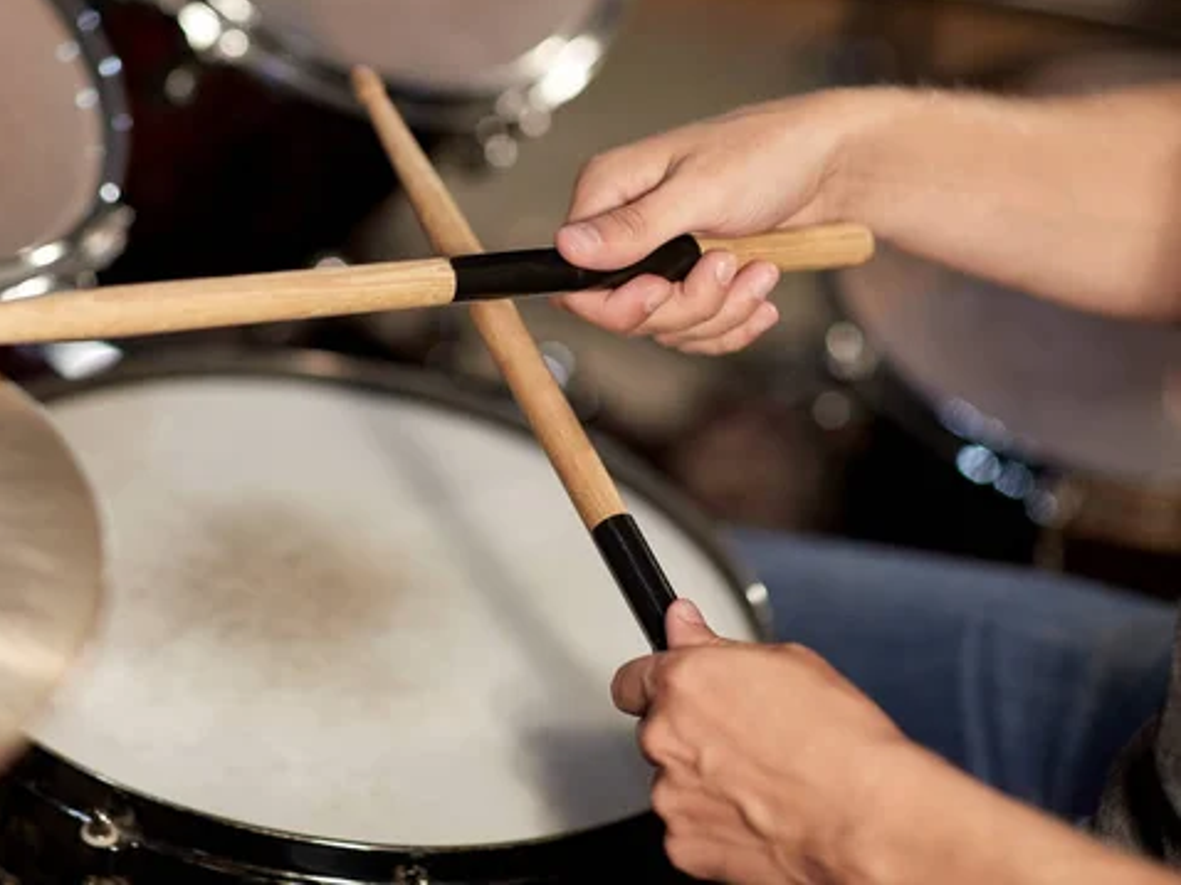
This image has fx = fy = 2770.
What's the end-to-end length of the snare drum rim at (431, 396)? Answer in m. roughly 0.355 metres
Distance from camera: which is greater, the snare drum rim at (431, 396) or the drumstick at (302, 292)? the snare drum rim
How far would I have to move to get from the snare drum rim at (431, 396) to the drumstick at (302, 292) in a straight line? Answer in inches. roughly 13.6 inches
